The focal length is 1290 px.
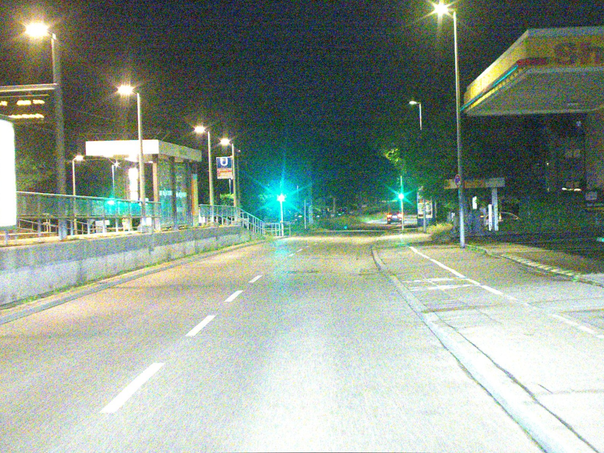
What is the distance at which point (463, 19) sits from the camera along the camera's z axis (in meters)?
43.0

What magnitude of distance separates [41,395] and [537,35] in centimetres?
2318

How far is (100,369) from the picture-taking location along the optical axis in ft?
42.1

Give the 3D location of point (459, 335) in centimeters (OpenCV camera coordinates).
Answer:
(175, 120, 1436)

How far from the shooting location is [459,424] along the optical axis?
911 cm

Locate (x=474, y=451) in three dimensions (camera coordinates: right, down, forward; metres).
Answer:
(1.08, 1.40, 8.09)

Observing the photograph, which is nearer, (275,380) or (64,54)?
(275,380)

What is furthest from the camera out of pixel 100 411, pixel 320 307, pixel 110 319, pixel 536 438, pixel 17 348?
pixel 320 307

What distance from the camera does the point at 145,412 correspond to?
993cm

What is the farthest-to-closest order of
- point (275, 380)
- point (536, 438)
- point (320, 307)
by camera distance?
point (320, 307) > point (275, 380) > point (536, 438)

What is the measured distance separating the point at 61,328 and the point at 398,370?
7320 mm

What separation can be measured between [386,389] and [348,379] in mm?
662

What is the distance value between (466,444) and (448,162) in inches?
2118

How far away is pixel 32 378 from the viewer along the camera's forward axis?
12.3 meters

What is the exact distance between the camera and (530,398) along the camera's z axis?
9495 mm

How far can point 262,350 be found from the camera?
14.3 m

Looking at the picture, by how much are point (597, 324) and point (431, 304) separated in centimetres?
554

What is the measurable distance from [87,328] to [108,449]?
9.72 metres

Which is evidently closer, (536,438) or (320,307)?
(536,438)

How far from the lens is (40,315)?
2002cm

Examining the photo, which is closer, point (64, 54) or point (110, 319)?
point (110, 319)

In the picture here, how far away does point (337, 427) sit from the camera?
9.13 m

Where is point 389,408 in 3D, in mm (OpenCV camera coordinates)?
(669, 1386, 9931)
